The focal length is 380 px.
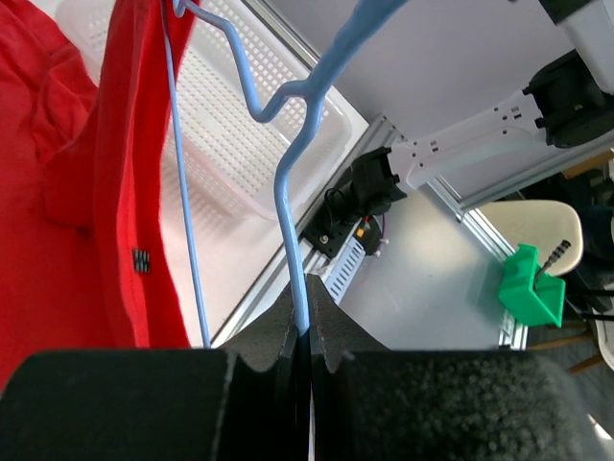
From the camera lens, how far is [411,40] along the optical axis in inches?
28.40

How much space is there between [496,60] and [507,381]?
2.616 ft

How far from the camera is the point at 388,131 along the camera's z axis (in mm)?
847

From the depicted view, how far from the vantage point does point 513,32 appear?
638 mm

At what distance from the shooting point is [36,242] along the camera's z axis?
0.38 meters

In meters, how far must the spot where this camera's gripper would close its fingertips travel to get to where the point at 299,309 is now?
0.05

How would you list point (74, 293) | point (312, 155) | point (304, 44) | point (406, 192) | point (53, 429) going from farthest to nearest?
point (304, 44)
point (312, 155)
point (406, 192)
point (74, 293)
point (53, 429)

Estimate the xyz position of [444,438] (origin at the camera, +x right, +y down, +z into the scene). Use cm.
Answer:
(1.1, 1.6, 3.0)

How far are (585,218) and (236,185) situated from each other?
1.92 meters

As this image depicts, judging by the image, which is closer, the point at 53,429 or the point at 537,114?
the point at 53,429

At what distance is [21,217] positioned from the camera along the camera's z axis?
38.0 centimetres

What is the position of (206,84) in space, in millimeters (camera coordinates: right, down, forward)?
(-166, -245, 607)

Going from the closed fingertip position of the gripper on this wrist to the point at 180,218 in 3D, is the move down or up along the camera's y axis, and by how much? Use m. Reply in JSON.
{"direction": "up", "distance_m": 0.041}

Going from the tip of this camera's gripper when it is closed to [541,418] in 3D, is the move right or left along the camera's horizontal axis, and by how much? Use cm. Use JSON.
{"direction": "right", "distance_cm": 2.1}

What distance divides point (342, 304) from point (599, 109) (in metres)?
0.42

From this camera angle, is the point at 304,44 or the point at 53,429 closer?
the point at 53,429

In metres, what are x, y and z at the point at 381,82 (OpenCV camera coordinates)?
(0.155, -0.332, 0.808)

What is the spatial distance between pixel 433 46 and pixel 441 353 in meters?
0.80

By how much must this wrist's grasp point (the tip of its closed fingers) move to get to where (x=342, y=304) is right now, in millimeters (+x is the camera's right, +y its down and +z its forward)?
(55, 94, 464)

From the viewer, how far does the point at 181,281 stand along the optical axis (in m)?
0.48

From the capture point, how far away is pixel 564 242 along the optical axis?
959 mm

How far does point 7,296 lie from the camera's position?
353 millimetres

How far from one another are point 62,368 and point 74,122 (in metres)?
0.51

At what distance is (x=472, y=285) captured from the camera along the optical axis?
828 mm

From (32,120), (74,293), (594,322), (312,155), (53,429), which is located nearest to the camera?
(53,429)

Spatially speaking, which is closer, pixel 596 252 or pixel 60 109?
pixel 60 109

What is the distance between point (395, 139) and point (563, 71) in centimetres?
43.1
